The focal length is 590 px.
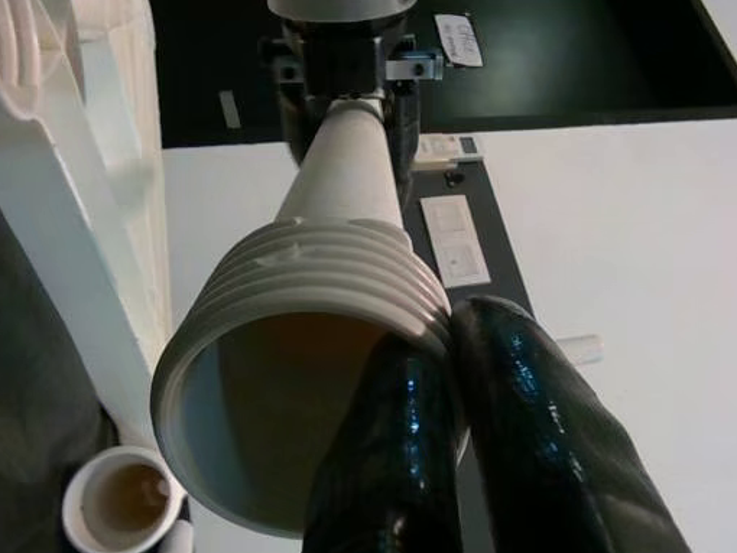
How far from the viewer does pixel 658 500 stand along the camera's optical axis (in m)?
0.06

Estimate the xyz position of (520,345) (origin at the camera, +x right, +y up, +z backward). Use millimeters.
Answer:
(19, -9, -73)

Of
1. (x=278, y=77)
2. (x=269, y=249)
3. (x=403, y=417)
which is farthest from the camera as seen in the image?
(x=278, y=77)

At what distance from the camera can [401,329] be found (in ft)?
0.28

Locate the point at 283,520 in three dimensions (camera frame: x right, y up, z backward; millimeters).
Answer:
(-14, -41, -98)

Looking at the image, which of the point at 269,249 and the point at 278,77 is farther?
the point at 278,77

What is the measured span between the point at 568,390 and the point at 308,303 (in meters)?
0.04

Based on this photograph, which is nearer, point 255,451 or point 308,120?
point 255,451

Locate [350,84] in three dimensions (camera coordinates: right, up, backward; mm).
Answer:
(-7, 80, -244)

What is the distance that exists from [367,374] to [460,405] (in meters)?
0.01

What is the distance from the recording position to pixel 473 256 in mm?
982

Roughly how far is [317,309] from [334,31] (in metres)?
0.18

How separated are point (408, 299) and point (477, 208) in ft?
3.16

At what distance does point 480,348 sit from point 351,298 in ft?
0.07

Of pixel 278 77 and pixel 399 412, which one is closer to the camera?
pixel 399 412

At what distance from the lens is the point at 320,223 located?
0.323 ft

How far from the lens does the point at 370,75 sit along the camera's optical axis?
0.799ft

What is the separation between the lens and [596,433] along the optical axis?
62mm

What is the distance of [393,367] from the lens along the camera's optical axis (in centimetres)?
7.6

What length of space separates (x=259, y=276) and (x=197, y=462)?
0.110 ft

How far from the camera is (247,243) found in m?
0.10

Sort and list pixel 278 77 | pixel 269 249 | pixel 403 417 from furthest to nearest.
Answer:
pixel 278 77, pixel 269 249, pixel 403 417

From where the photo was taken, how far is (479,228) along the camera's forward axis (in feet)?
3.31
